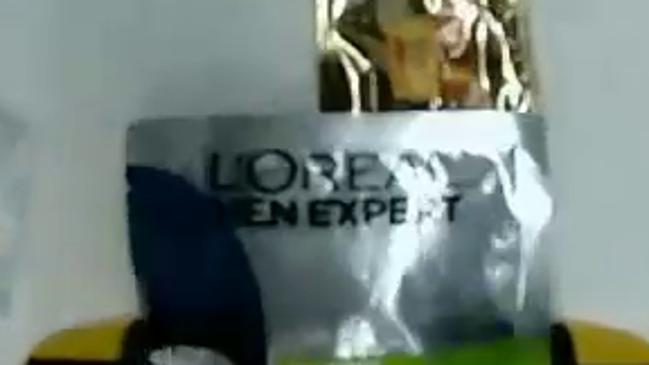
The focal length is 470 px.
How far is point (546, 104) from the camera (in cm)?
12.8
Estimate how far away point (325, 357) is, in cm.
11.3
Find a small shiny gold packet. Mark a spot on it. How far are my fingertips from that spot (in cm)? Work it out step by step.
Where the fingertips would meet: at (384, 311), depth: about 12.8 cm
Small shiny gold packet: at (413, 30), depth: about 13.2 cm
Forward = object depth - fingertip depth = 13.2 - 12.8 = 0.4 cm
Right of the fingertips: about 0.8 cm
Down from the fingertips: about -8.0 cm
Distance = sqrt(forward^2 + right^2 + down^2) = sqrt(0.4^2 + 0.8^2 + (-8.0)^2) = 8.0 cm
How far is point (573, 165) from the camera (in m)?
0.124
